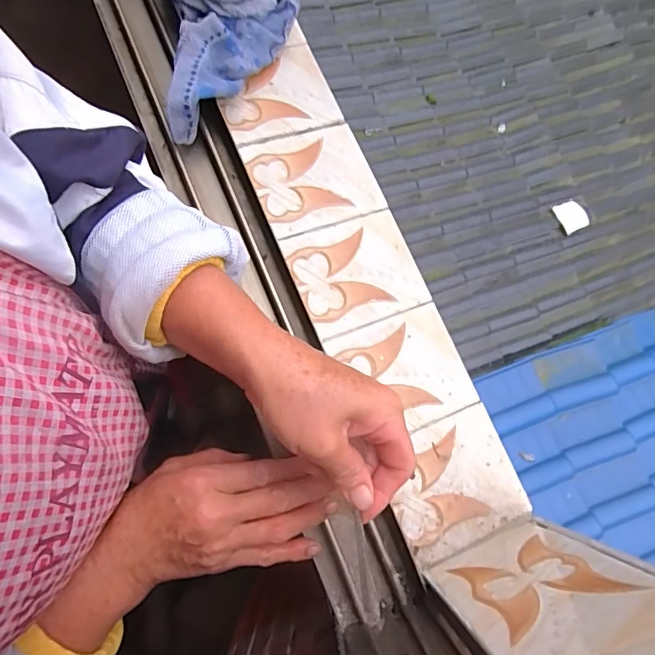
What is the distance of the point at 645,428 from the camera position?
2214mm

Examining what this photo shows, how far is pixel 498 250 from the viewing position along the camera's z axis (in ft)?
8.017

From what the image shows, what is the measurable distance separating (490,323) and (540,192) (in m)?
0.829

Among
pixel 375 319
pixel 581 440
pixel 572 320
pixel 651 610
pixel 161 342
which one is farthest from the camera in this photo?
pixel 572 320

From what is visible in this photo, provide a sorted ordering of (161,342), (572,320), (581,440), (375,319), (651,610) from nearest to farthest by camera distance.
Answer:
(651,610)
(161,342)
(375,319)
(581,440)
(572,320)

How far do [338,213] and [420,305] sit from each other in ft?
0.380

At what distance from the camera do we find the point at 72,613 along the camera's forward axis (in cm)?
30.3

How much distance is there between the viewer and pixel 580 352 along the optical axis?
2.271m

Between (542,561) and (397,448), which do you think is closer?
(397,448)

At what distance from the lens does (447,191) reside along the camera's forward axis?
243.9 centimetres

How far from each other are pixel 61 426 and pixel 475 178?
2.591m

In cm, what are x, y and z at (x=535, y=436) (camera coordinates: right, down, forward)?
(87.0, 45.8, 210.6)

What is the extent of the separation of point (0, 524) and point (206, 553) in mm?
132

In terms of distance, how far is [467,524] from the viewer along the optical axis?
0.412 meters

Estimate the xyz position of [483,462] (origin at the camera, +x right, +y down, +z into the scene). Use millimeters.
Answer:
(134, 116, 430)

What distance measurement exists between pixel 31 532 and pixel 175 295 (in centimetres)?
14.5

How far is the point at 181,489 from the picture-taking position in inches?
12.51

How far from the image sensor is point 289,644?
525 mm

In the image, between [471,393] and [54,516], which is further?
[471,393]

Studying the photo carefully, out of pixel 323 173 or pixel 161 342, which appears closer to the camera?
pixel 161 342

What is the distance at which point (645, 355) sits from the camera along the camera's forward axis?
2320mm

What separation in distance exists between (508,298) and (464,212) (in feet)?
1.550

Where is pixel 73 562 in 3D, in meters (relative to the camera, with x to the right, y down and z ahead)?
(-0.150, 0.139, 0.283)
